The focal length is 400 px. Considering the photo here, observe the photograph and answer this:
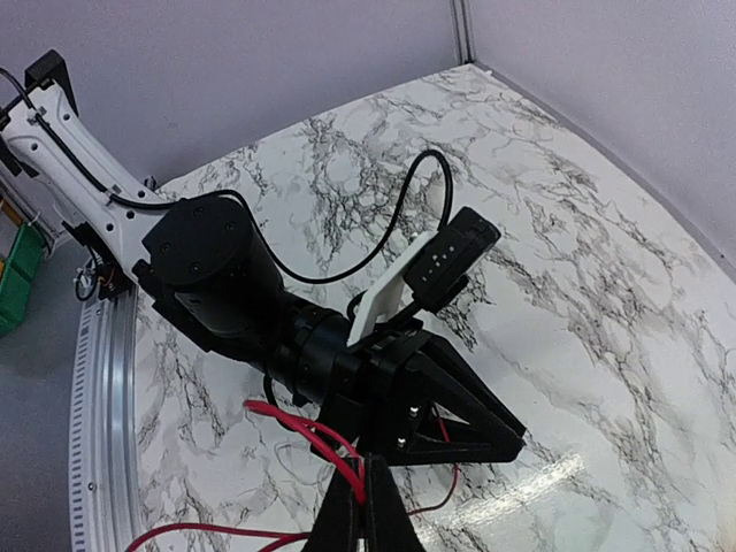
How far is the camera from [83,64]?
535 mm

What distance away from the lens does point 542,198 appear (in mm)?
456

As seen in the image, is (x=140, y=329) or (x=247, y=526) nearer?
(x=247, y=526)

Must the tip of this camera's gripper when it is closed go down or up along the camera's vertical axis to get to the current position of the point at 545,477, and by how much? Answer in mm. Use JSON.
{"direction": "down", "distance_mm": 116}

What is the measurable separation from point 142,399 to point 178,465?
10.7cm

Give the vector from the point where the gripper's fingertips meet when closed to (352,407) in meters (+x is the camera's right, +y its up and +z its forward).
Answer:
(-0.004, -0.013, 0.092)

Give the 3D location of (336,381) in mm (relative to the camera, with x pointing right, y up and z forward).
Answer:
(-11, -52, 187)

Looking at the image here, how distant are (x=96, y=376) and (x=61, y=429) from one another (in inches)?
3.80

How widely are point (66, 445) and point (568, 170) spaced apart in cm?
77.2

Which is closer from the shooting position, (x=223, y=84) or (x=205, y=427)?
(x=205, y=427)

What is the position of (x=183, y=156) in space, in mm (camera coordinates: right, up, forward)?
(-363, 241, 746)

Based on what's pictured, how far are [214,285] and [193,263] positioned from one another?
0.051 feet

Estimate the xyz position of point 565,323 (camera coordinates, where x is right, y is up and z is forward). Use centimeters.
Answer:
(20.2, -4.9, 35.2)

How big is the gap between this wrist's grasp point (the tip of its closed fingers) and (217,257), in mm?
123

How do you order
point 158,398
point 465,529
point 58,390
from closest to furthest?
point 465,529 < point 158,398 < point 58,390

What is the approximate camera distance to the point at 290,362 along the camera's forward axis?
0.22 metres

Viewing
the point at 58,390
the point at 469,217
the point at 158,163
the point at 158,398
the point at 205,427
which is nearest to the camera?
the point at 469,217

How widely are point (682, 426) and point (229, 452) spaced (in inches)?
16.97

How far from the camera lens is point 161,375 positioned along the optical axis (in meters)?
0.43

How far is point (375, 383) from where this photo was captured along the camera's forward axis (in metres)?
0.19

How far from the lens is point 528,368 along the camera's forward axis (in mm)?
335

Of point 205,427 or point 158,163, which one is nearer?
point 205,427

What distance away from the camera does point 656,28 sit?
1.001 feet

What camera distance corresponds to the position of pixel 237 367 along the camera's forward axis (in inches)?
16.22

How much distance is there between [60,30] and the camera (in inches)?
18.50

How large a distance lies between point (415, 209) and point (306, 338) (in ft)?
1.02

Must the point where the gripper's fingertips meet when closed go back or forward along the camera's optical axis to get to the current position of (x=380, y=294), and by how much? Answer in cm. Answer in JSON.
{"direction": "forward", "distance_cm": 11.0}
